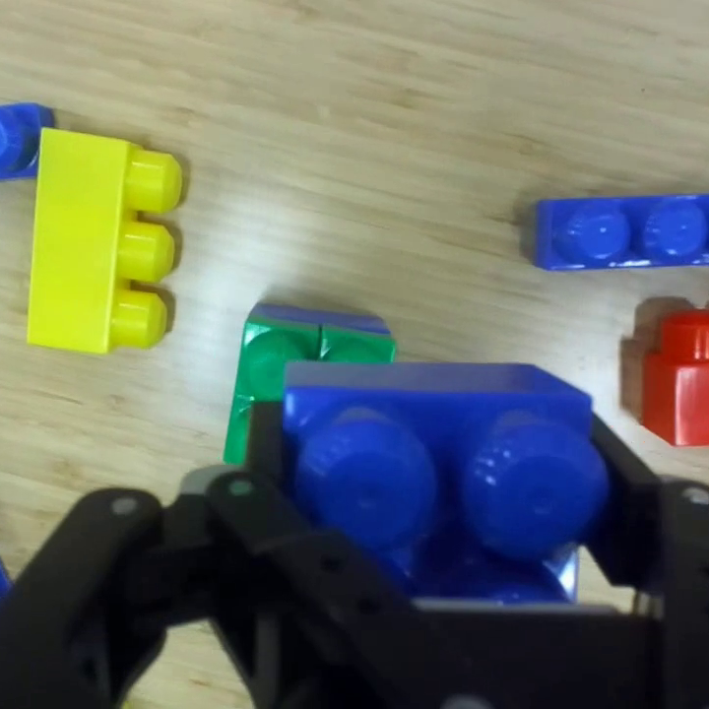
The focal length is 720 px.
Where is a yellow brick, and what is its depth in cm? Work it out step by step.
Position in the image: (107, 180)
Edge pixels: (91, 352), (114, 139)
Size in the image = sqrt((114 - 91)**2 + (352 - 139)**2) = 214 px
Physical size ~ 9.6 cm
Depth = focal length * physical size / size in the image = 720 * 9.6 / 214 = 32.3 cm
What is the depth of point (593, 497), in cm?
13.3
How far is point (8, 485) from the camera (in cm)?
38.5
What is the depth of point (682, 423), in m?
0.324
